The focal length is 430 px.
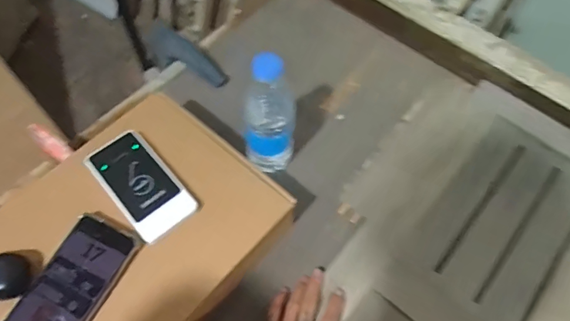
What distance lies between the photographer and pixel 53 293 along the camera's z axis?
17.75 inches

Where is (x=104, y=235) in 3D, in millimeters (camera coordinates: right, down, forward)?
(-200, 83, 480)

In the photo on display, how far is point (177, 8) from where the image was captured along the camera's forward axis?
68.69 inches

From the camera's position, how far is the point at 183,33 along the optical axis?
177.4 cm

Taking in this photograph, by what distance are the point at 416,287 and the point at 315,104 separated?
31.7 centimetres

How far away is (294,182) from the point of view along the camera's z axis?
0.626 meters

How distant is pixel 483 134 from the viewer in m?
0.669

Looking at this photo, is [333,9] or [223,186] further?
[333,9]

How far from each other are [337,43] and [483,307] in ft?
1.608

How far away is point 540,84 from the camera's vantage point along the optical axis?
2.331 feet

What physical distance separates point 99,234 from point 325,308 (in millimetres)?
278

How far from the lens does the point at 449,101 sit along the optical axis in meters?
0.697

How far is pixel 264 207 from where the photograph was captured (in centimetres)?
52.5

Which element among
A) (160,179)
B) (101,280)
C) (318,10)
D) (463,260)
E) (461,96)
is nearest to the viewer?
(101,280)

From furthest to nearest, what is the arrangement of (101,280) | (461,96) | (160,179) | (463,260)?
(461,96)
(463,260)
(160,179)
(101,280)

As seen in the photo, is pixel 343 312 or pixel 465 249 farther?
pixel 465 249

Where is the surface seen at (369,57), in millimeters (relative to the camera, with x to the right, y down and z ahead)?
(150, -182, 762)

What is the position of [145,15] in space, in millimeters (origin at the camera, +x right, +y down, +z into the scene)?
(-574, -596, 1779)

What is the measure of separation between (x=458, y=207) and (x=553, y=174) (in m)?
0.163

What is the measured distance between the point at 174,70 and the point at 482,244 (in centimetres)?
53.6

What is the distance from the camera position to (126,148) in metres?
0.538

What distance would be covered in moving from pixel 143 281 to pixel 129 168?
136 mm

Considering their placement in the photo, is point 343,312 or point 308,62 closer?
point 343,312
